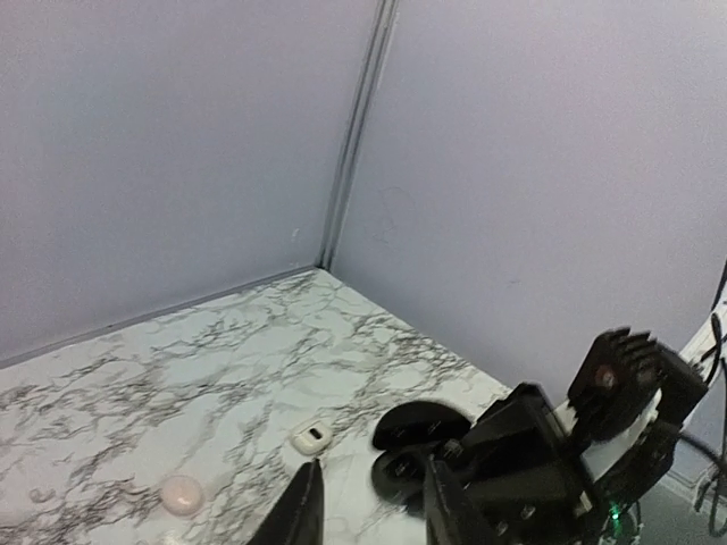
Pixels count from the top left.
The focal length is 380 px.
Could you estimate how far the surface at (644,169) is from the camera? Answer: 0.503 m.
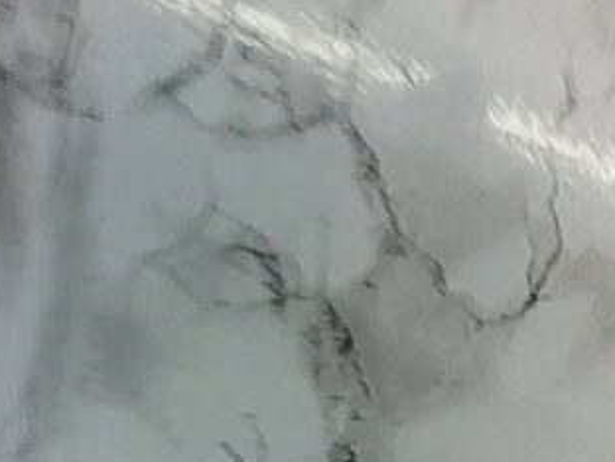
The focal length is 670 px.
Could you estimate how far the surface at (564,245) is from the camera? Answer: 0.140 m.
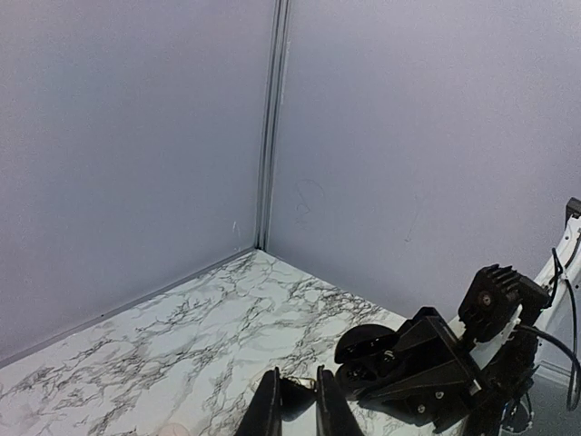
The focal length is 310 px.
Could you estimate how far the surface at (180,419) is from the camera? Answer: 0.403 m.
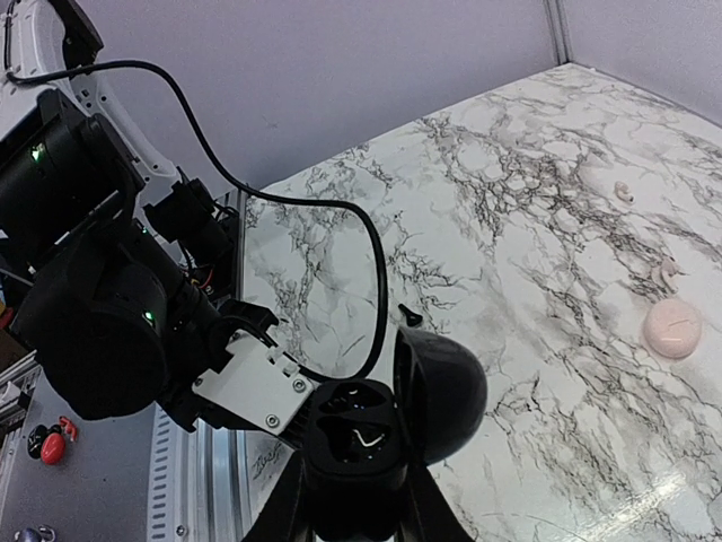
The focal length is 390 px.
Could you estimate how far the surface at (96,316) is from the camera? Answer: 0.128 m.
